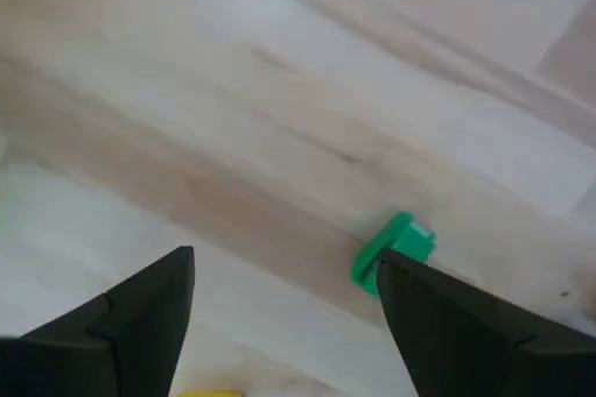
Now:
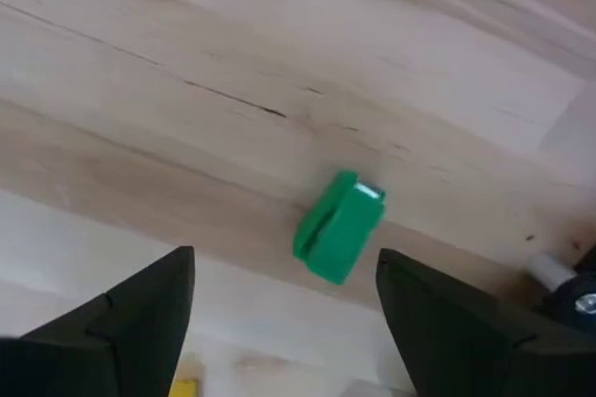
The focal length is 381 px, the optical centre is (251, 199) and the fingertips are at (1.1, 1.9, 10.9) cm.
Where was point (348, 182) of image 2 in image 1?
[404, 220]
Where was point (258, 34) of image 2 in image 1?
[343, 96]
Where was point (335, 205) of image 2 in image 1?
[392, 240]
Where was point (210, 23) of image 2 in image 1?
[307, 85]
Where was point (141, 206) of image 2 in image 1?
[228, 225]
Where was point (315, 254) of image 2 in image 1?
[370, 279]
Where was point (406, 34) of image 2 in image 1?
[458, 107]
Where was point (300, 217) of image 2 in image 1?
[359, 248]
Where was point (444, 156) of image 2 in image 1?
[489, 209]
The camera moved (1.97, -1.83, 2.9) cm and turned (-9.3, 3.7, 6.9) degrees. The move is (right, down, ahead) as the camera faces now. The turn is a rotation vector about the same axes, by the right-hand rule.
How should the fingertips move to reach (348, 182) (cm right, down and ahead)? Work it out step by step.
In image 1: (404, 220)
Lens distortion: small
Without the rotation = (404, 220) rotated by (9.3, -3.7, -6.9) degrees = (375, 141)
Parallax in y = 141 - 182 = -41 px
Pixels from centre = 141 - 199 = -58 px
Depth = (focal length * move down - pixels from centre * move ahead) / parallax = (381 * (-1.83) - (-58) * 2.9) / (-41) = (-697.23 - (-168.2)) / (-41) = -529.03 / (-41) = 12.9 cm
Right of the camera = (x - centre x) * depth / focal length = (348 - 251) * 12.9 / 381 = 3.3 cm
Down from the camera = (y - centre y) * depth / focal length = (182 - 199) * 12.9 / 381 = -0.6 cm
Offset = (right, down, depth) - fingertips = (3.3, -0.6, 12.9) - (1.1, 1.9, 10.9) = (2.2, -2.5, 2.0) cm
Between the fingers? no
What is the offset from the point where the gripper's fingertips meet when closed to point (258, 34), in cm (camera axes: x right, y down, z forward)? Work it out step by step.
In image 1: (343, 96)
Lens distortion: small
Without the rotation = (343, 96) rotated by (9.3, -3.7, -6.9) degrees = (305, 18)
Parallax in x = 305 - 258 = 47 px
Pixels from centre = 305 - 251 = 54 px
Depth = (focal length * move right - pixels from centre * move ahead) / parallax = (381 * 1.97 - 54 * 2.9) / 47 = (750.57 - 156.6) / 47 = 593.97 / 47 = 12.6 cm
Right of the camera = (x - centre x) * depth / focal length = (258 - 251) * 12.6 / 381 = 0.2 cm
Down from the camera = (y - centre y) * depth / focal length = (34 - 199) * 12.6 / 381 = -5.5 cm
Offset = (right, down, depth) - fingertips = (0.2, -5.5, 12.6) - (1.1, 1.9, 10.9) = (-0.9, -7.4, 1.7) cm
Between the fingers? no
